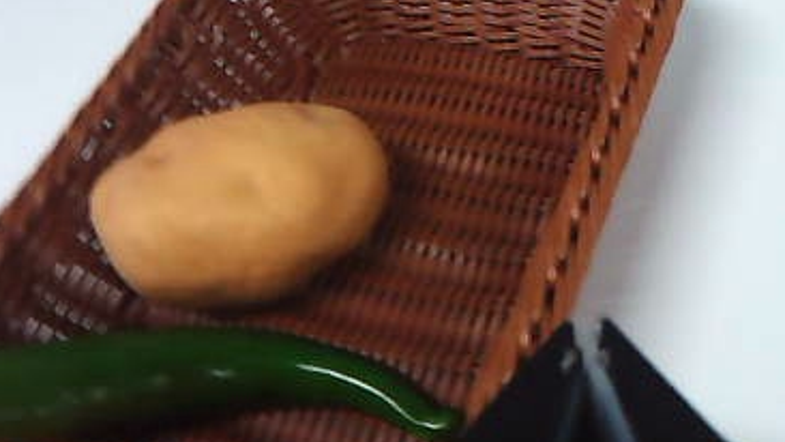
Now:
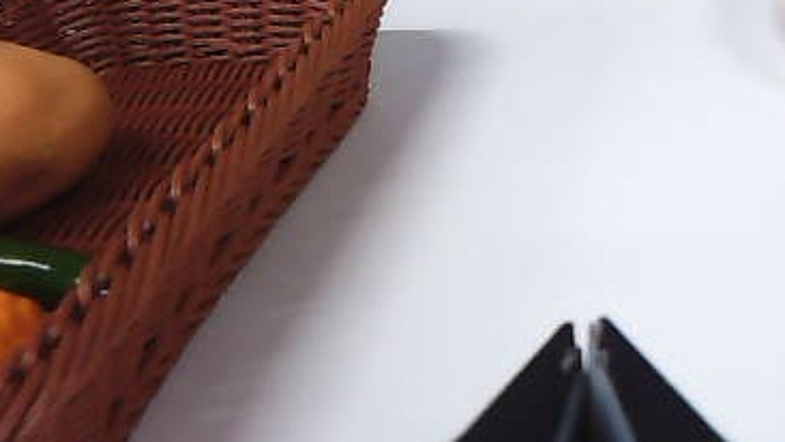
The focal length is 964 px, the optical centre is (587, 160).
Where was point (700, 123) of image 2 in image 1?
out of view
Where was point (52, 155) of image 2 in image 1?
[342, 240]
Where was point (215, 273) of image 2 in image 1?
hidden
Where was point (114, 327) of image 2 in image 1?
out of view
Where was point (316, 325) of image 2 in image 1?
hidden
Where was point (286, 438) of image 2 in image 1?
out of view
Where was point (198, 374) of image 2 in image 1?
out of view
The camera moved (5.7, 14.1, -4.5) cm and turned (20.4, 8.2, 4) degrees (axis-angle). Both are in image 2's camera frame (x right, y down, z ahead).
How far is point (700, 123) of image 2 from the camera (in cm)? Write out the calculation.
Match in image 1: out of view, so can't triangulate
Estimated depth ≈ 37.4 cm
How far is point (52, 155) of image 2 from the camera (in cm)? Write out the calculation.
Match in image 1: (342, 240)
Lens distortion: small
Corrected for the turn = (342, 240) rotated by (-20.4, -8.2, -4) degrees = (172, 654)
Disparity in y = 654 - 155 = 499 px
Pixels from centre = 654 - 160 = 494 px
Depth = (focal length * move down - pixels from centre * move ahead) / disparity = (964 * 14.1 - 494 * (-4.5)) / 499 = (13592.4 - (-2223)) / 499 = 15815.4 / 499 = 31.7 cm
